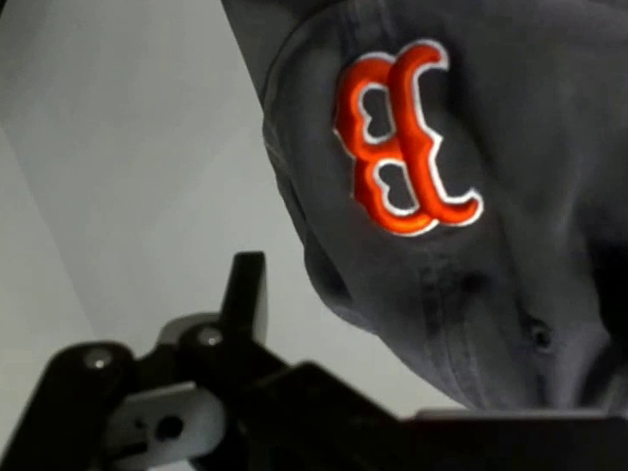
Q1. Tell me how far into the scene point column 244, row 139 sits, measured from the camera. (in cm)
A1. 89.2 cm or so.

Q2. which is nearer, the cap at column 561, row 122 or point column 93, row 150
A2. The cap at column 561, row 122, it seems.

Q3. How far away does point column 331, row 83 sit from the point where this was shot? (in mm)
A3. Roughly 174 mm.

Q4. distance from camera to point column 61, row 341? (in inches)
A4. 50.2 in or so.

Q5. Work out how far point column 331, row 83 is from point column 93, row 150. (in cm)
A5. Close to 109.9 cm.

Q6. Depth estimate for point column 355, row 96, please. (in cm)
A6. Close to 16.9 cm.

